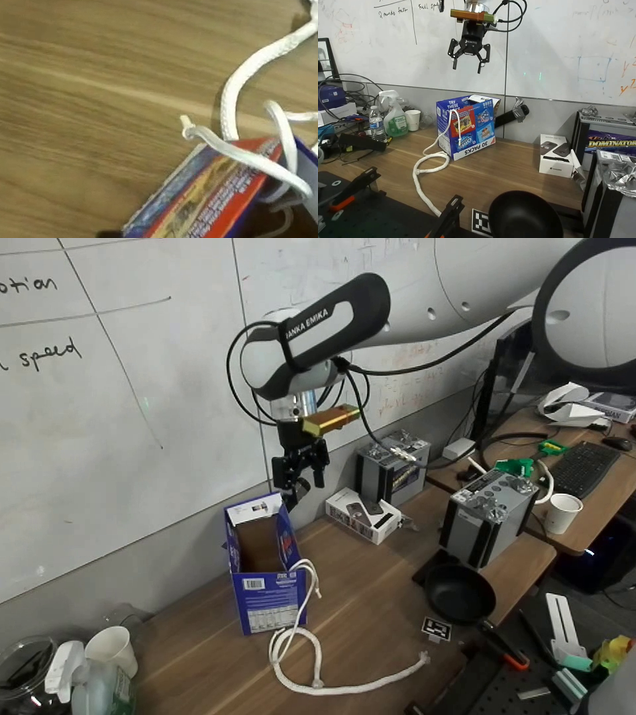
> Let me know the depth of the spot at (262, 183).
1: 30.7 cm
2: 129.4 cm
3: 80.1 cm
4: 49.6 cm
1
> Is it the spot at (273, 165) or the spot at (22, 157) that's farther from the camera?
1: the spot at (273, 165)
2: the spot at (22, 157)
2
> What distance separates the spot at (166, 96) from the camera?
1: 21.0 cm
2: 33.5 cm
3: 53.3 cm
3
